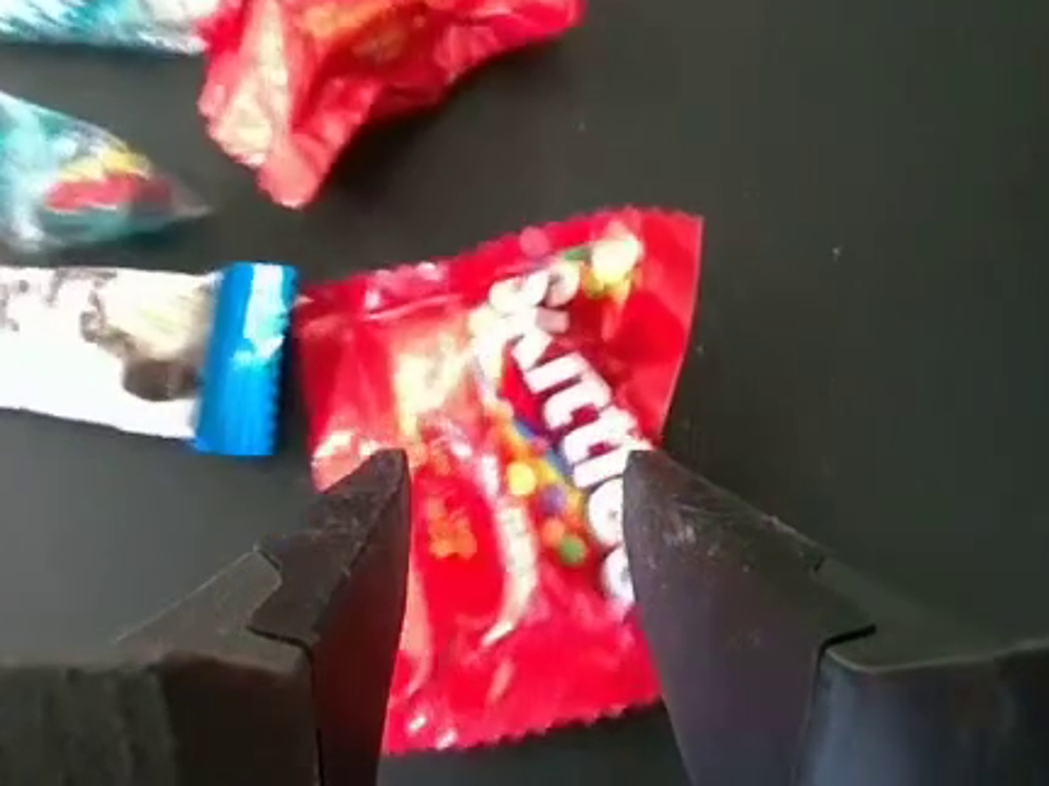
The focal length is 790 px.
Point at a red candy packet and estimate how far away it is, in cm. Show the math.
Location: (492, 358)
Endpoints: (490, 245), (569, 720)
Apparent size = √((569 − 490)² + (720 − 245)²) = 482 px
True size ≈ 7.8 cm
Depth = focal length × true size / apparent size = 790 × 7.8 / 482 = 12.8 cm
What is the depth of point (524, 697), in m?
0.125
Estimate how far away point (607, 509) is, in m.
0.123
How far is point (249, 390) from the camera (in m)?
0.138
